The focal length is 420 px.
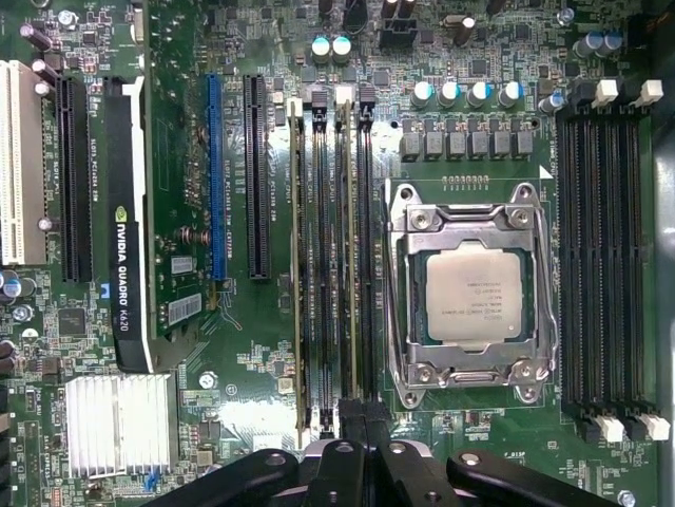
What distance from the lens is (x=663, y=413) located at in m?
0.191

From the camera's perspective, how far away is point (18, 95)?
0.569 feet

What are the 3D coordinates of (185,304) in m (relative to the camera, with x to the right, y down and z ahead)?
(-0.052, 0.016, 0.144)

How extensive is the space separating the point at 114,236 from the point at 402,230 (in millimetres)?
118

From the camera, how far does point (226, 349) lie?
191 mm

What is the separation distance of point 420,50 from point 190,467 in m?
0.220

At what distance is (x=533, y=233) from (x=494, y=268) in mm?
27

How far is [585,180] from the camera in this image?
0.191 metres

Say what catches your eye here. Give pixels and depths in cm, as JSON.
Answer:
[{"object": "finned heatsink", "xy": [116, 424], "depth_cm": 18.0}, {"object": "processor socket", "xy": [471, 293], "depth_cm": 18.7}, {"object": "black-shrouded graphics card", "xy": [131, 211], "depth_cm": 12.1}]

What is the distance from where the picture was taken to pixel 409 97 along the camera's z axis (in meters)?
0.193

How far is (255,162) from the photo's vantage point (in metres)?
0.187

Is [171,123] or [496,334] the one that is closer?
[171,123]

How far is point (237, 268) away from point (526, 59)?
166mm

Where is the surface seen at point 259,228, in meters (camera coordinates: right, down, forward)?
(-0.034, -0.014, 0.186)

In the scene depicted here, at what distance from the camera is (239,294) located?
19.1 centimetres

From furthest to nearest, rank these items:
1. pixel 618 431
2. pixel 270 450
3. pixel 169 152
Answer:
pixel 618 431 → pixel 169 152 → pixel 270 450

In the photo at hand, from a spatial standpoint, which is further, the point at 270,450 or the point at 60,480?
the point at 60,480

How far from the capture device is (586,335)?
193mm
